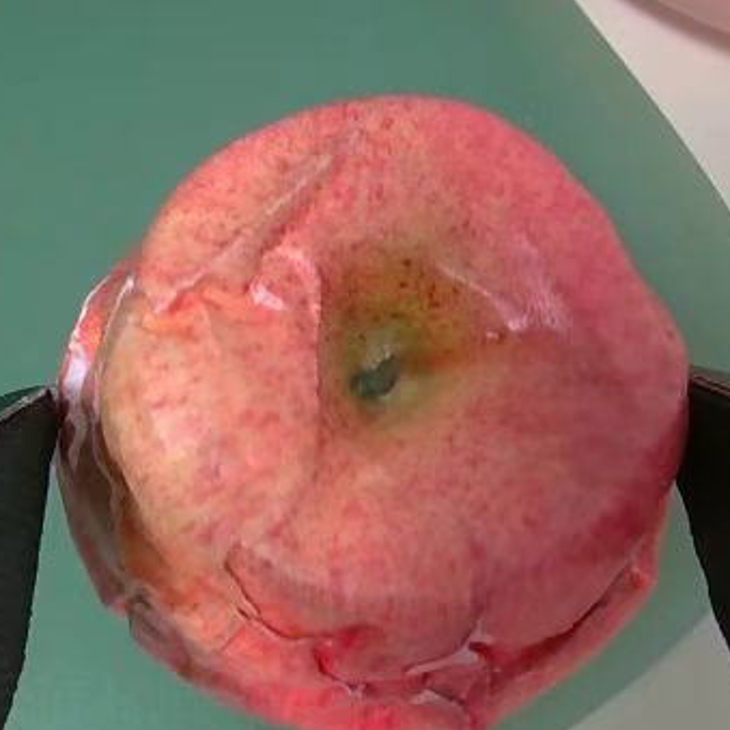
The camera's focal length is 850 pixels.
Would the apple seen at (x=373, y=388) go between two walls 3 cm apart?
no
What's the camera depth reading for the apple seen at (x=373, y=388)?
around 8.3 cm
